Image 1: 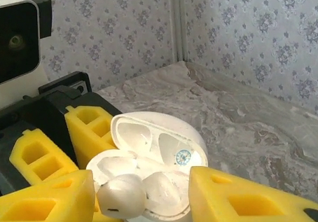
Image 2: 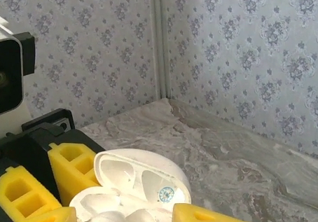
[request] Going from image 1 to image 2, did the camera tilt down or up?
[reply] up
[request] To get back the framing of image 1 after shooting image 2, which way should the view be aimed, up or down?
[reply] down
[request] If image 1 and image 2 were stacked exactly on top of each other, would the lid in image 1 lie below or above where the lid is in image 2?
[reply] above
